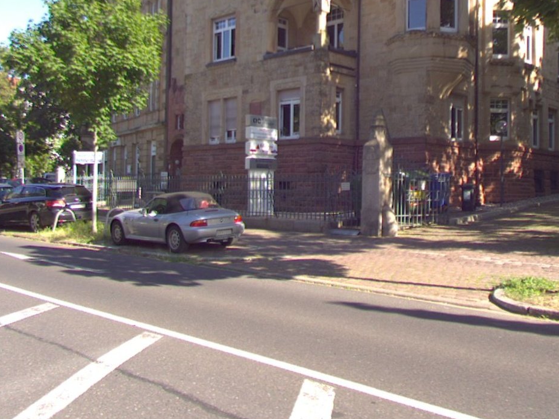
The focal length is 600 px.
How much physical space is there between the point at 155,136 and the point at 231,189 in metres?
9.72

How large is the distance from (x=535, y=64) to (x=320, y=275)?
18.8 meters

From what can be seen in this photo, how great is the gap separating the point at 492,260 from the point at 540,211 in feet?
37.5

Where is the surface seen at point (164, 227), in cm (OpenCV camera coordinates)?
(-251, 38, 1356)

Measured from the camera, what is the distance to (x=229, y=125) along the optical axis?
85.3 ft

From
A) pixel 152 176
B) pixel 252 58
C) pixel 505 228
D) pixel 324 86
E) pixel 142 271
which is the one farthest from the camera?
pixel 152 176

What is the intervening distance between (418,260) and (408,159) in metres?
9.46

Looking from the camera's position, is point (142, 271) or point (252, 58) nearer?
point (142, 271)

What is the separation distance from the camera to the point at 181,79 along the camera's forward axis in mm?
31604

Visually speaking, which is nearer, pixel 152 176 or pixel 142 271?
pixel 142 271

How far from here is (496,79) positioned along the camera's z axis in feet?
78.6

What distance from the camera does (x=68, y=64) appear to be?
50.0 ft

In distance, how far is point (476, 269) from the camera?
1121cm

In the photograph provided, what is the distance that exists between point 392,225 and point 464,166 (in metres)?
9.11

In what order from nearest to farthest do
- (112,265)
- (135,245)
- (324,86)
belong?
1. (112,265)
2. (135,245)
3. (324,86)

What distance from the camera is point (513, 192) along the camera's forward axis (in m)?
24.0

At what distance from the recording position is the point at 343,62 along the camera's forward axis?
75.0 feet

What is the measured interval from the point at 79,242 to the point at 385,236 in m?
8.38

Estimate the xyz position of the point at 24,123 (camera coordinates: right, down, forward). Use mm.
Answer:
(-28494, -9466, 69448)

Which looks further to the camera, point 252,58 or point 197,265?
point 252,58

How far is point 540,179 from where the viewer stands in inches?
1028

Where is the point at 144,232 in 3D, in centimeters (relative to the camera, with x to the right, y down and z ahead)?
(-308, 50, 1415)

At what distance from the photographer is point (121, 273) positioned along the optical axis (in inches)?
475
